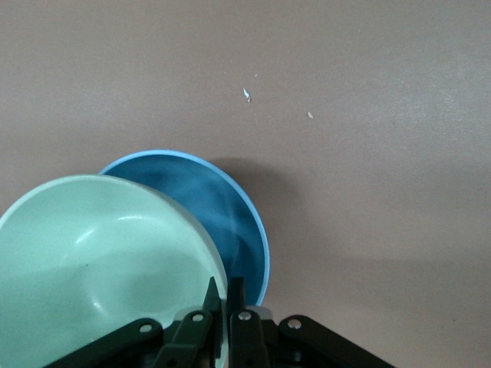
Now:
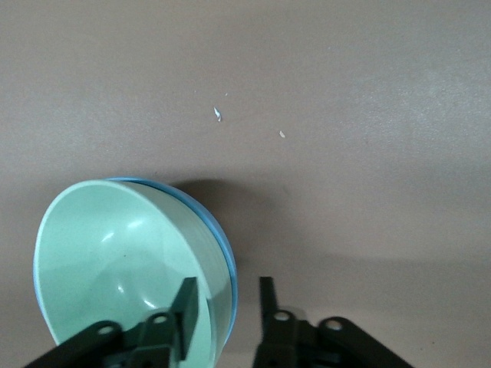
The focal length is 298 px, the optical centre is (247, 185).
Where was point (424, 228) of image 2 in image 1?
[448, 207]
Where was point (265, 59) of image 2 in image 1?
[295, 41]
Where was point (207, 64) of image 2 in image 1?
[237, 45]
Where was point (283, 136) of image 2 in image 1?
[311, 117]
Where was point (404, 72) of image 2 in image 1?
[433, 54]
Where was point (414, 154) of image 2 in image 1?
[440, 135]
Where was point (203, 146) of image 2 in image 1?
[232, 126]
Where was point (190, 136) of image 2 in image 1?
[219, 117]
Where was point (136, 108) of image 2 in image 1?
[166, 89]
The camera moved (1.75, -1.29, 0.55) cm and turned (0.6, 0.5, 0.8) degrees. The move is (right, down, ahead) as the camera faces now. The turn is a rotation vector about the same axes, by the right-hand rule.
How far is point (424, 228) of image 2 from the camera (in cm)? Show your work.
Match in image 1: (448, 207)
Lens distortion: small
Without the rotation = (448, 207) rotated by (-0.6, -0.5, -0.8) degrees = (445, 207)
Shift in x = 445 - 424 = 21 px
Pixels from centre = 445 - 247 = 198 px
Depth = (focal length × move right - pixels from centre × move ahead) / shift = (298 × 1.75 - 198 × 0.55) / 21 = (521.5 - 108.9) / 21 = 412.6 / 21 = 19.6 cm
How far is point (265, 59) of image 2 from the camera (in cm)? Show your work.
Match in image 1: (295, 41)
Lens distortion: small
Without the rotation = (295, 41) rotated by (-0.6, -0.5, -0.8) degrees = (290, 44)
Shift in x = 290 - 265 = 25 px
Pixels from centre = 290 - 247 = 43 px
Depth = (focal length × move right - pixels from centre × move ahead) / shift = (298 × 1.75 - 43 × 0.55) / 25 = (521.5 - 23.65) / 25 = 497.85 / 25 = 19.9 cm
